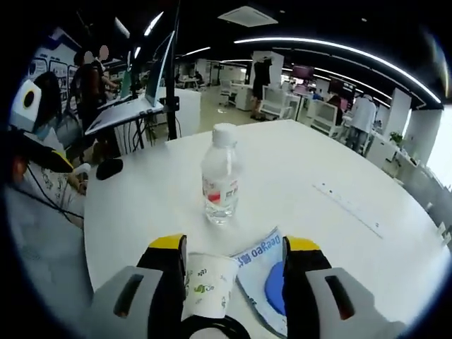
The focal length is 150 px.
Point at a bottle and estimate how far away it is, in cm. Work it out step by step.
Position in the image: (220, 165)
Endpoints: (202, 174), (239, 174)
Span in pixels = 239 - 202 = 37 px
Real span ≈ 5.2 cm
Distance = focal length * real span / span in pixels = 150 * 5.2 / 37 = 21.1 cm
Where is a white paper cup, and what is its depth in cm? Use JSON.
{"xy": [210, 273], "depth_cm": 13.7}
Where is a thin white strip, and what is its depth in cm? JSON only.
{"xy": [205, 49], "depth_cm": 407.7}
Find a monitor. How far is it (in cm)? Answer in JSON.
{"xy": [160, 56], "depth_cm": 32.8}
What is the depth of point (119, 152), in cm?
145.2
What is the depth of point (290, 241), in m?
0.094
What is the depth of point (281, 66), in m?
4.213
